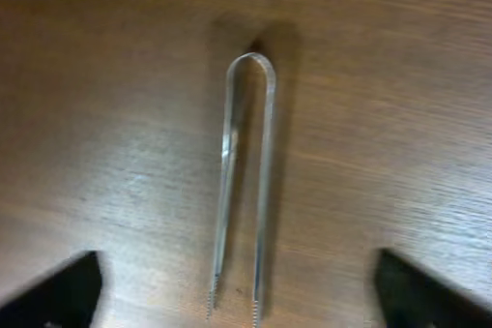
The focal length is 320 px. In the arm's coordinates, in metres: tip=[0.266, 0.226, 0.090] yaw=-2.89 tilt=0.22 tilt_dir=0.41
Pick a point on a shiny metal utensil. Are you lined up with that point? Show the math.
Shiny metal utensil: at (232, 124)
Going straight down, the gripper lands at: (276, 132)
Gap right in the picture: about -0.026 m
Gap up in the picture: about 0.003 m
Picture right, in the arm's axes = (cos(yaw), sin(yaw)) = (cos(-2.89), sin(-2.89)) = (-0.969, -0.249)
Picture up, in the arm's axes = (-sin(yaw), cos(yaw)) = (0.249, -0.969)
Move = gap right * picture right + gap up * picture up = -0.026 * (-0.969, -0.249) + 0.003 * (0.249, -0.969) = (0.026, 0.004) m
Target = tip + move = (0.266, 0.226) + (0.026, 0.004) = (0.292, 0.230) m
Length of the move = sqrt(0.026^2 + 0.004^2) = 0.026 m
Lined up (within 0.02 m)? 0.026 >= 0.02, so no
